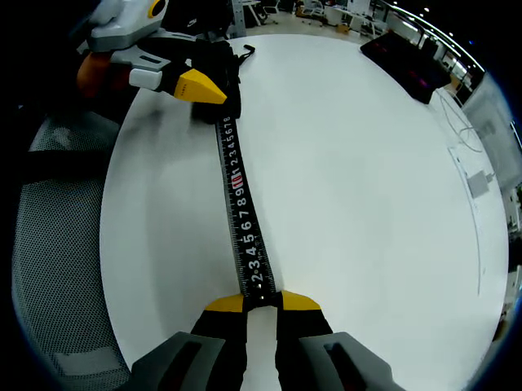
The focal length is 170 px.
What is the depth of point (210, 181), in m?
0.16
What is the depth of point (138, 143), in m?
0.18
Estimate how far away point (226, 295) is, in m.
0.12
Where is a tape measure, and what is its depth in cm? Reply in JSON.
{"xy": [253, 265], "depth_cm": 11.5}
